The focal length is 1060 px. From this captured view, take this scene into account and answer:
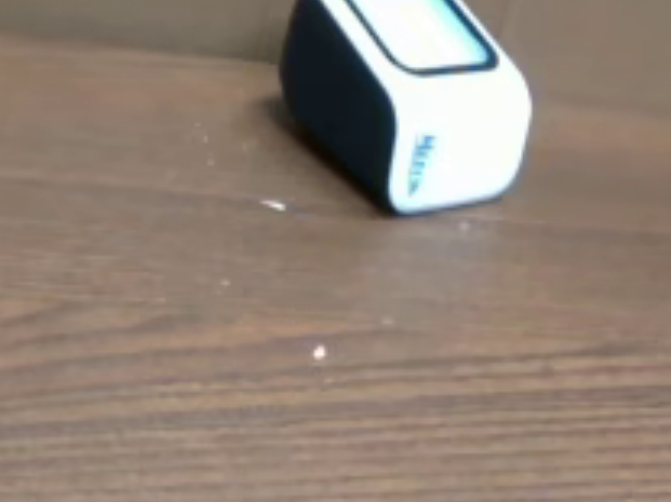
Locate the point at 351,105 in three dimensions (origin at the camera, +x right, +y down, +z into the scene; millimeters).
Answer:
(6, -71, 517)

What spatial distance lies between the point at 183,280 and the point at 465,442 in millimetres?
125

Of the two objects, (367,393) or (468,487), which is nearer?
(468,487)

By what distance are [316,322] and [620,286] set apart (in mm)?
163

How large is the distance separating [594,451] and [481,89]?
186 mm

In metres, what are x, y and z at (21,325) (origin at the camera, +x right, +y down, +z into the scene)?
(-0.116, 0.028, 0.377)

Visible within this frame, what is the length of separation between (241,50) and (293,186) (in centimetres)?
15.8

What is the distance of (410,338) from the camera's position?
43.9cm

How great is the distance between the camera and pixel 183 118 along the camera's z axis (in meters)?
0.550

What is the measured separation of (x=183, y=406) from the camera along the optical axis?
0.367 meters

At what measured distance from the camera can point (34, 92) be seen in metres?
0.533

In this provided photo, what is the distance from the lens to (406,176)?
50.7 centimetres

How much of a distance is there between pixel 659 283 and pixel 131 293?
0.847 feet

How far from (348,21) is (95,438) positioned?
25.5 centimetres

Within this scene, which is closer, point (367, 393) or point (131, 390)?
point (131, 390)

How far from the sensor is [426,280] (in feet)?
1.569

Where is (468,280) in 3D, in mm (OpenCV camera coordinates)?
(56, 12, 488)

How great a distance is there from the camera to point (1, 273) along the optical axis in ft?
1.311

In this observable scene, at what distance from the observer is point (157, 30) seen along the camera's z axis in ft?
2.043

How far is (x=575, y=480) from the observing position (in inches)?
15.46
